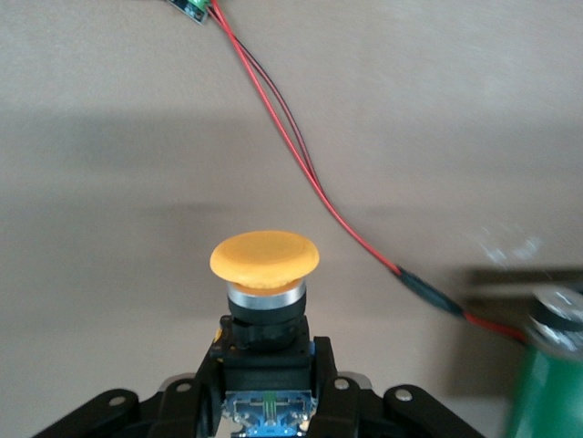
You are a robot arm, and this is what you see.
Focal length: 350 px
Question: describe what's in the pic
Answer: A yellow-orange mushroom-shaped button sits between black gripper parts above a plain greyish surface, with a red and dark wire running to a green cylinder on the right.

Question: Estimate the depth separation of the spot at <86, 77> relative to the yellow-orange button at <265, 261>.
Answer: 2.7in

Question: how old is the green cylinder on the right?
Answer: Can't tell its age from the photo.

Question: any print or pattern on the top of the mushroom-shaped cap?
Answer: No, its top looks plain with no print or pattern visible.

